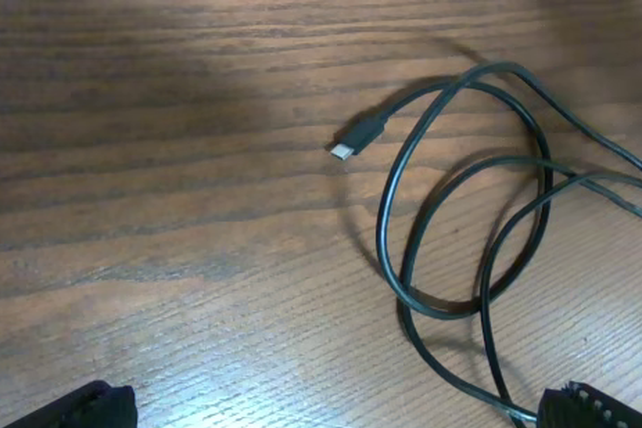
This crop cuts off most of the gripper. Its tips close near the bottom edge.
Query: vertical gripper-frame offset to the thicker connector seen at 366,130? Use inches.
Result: 1.2 up
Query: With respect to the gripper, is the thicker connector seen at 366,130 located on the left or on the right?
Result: right
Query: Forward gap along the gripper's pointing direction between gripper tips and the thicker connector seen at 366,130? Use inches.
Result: 5.6
